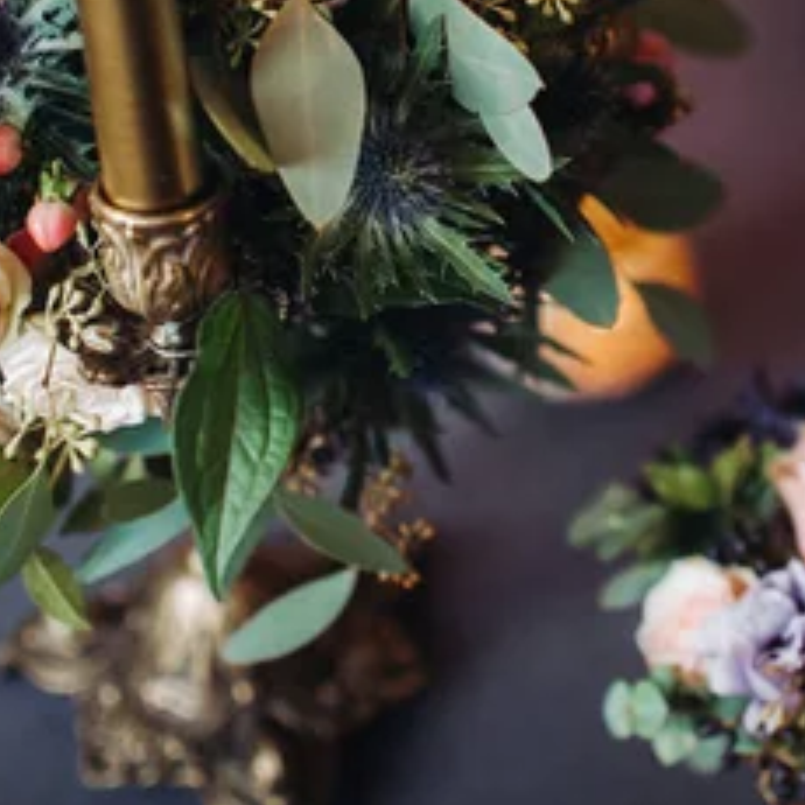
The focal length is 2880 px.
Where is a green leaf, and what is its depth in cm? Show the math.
Location: (232, 428)
Endpoints: (218, 593), (246, 295)
Size in the image = sqrt((246 - 218)^2 + (593 - 295)^2) = 299 px
Actual size ≈ 8.8 cm
Distance from the camera = focal length * actual size / size in the image = 2880 * 8.8 / 299 = 84.8 cm
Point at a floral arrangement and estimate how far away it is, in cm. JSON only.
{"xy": [309, 99], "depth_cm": 82.7}
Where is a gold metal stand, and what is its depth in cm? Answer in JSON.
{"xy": [222, 705], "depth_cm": 101.0}
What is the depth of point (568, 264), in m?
0.931
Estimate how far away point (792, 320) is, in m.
1.251
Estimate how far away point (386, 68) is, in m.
0.864
